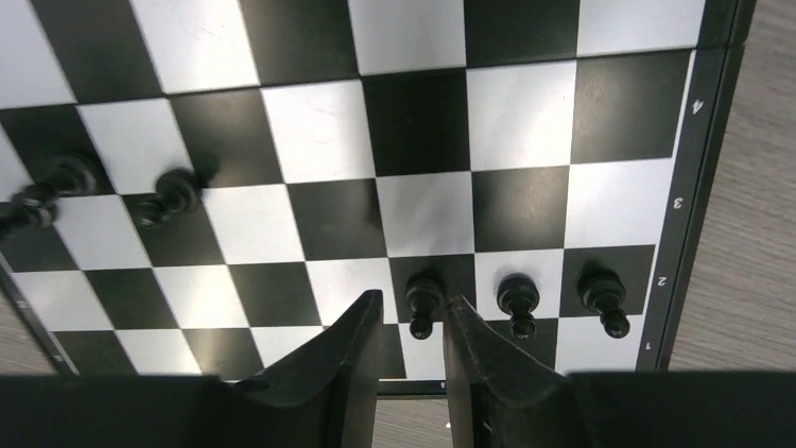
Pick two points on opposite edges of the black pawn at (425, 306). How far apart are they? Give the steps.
Physical size ≈ 2.3 cm
Endpoints: (425, 278), (425, 339)
Size in pixels = 339 − 278 = 61 px
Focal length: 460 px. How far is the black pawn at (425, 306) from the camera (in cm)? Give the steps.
Distance from the camera = focal length × physical size / size in pixels = 460 × 2.3 / 61 = 17.3 cm
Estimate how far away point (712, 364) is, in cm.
20.7
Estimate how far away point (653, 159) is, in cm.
14.4
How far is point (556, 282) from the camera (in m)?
0.171
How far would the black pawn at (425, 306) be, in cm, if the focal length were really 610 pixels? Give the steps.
Distance from the camera = focal length × physical size / size in pixels = 610 × 2.3 / 61 = 23.0 cm
